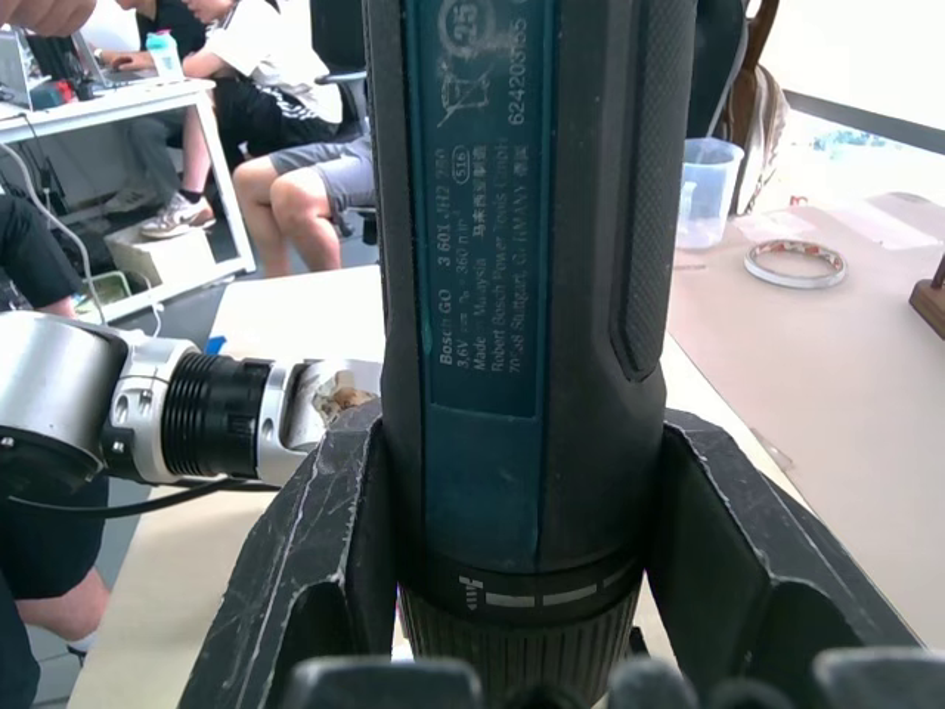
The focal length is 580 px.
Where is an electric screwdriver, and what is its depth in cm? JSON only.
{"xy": [529, 132], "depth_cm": 5.7}
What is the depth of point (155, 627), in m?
0.294
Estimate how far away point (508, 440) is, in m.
0.066
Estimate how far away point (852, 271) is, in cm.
55.7
